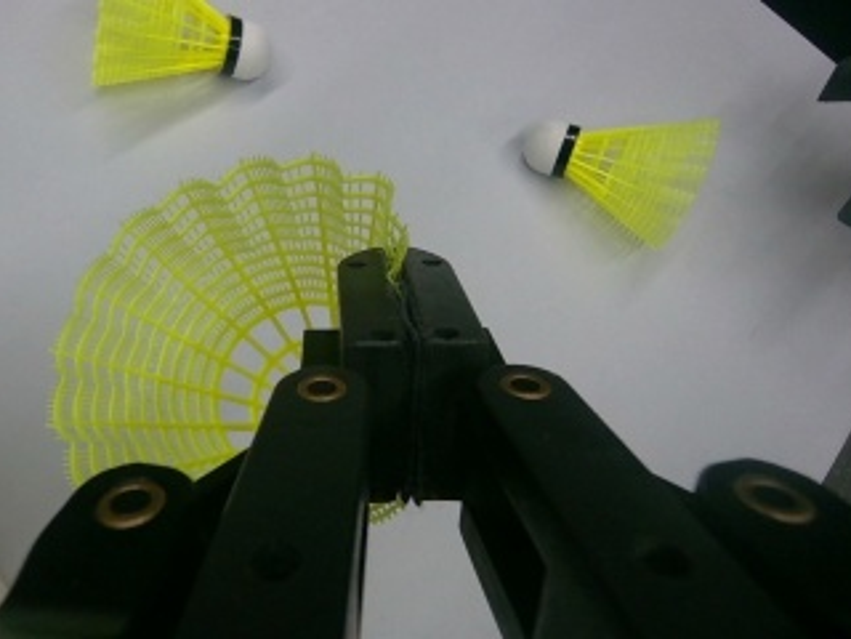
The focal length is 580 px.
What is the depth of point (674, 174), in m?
0.267
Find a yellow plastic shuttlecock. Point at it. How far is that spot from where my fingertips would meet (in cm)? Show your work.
Where the fingertips would meet: at (374, 294), depth ≈ 10.8 cm
Yellow plastic shuttlecock: at (163, 38), depth ≈ 25.0 cm
Ahead = object depth - fingertip depth = 25.0 - 10.8 = 14.2 cm
Right of the fingertips ≈ -8.5 cm
Down from the fingertips ≈ -11.8 cm
Straight-line distance = √(ahead² + right² + down²) = √(14.2² + (-8.5)² + (-11.8)²) = 20.3 cm
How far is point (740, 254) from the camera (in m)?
0.316
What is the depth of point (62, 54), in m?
0.275
